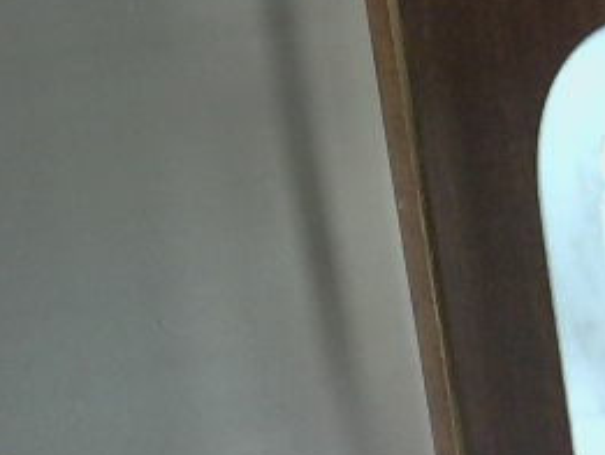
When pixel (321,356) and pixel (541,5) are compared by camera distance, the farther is pixel (321,356).
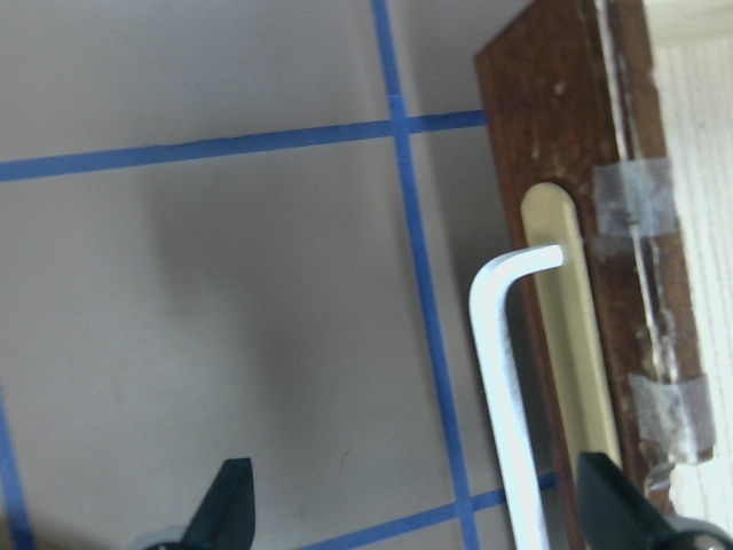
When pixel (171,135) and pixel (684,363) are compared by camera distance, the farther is pixel (171,135).
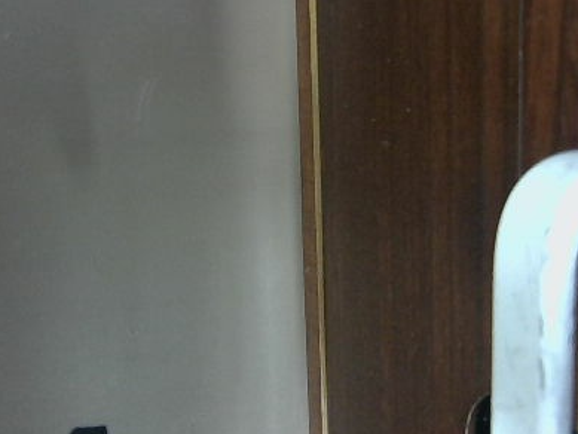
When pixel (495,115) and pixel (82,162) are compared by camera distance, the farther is pixel (82,162).
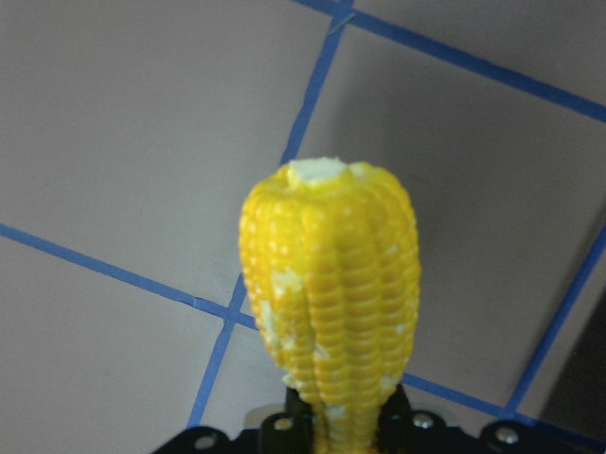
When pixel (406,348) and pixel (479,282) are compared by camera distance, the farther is pixel (479,282).
